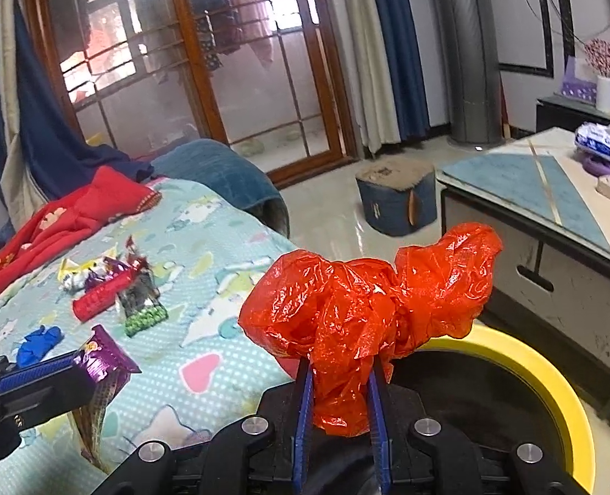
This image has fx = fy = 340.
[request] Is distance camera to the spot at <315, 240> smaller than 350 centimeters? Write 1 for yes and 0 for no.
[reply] 1
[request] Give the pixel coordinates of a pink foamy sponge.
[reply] not in view
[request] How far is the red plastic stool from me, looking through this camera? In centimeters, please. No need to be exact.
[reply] can't see any red plastic stool
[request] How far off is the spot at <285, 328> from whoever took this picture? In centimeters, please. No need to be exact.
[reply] 11
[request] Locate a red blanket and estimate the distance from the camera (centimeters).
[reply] <63, 226>, 62 centimeters
